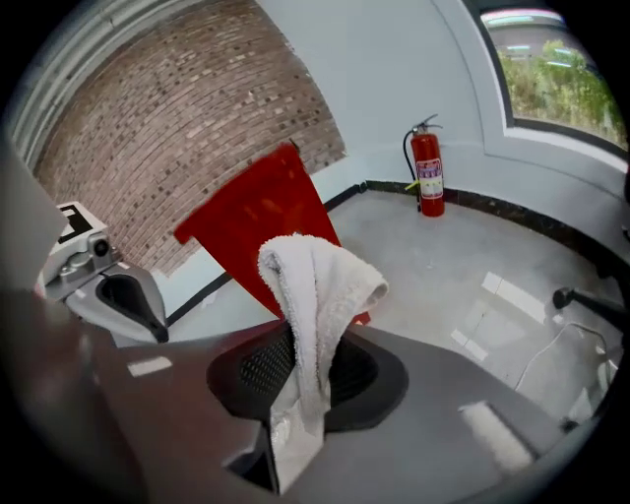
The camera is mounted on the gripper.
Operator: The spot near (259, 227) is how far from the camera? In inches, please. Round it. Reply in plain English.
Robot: Its depth is about 8 in.
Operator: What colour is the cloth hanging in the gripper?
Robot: White
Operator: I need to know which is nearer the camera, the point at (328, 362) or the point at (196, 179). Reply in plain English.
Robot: Looks like the point at (328, 362).
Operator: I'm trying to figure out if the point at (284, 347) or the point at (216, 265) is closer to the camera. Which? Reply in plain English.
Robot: The point at (284, 347), I think.
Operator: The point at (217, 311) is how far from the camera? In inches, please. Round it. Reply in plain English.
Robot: It's about 34 in away.
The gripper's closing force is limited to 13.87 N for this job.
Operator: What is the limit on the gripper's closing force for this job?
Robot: The closing force is limited to 13.87 N.
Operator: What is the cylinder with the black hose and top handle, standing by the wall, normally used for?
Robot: It is used for putting out fires.
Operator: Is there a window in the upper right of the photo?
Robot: Yes, there is a window.
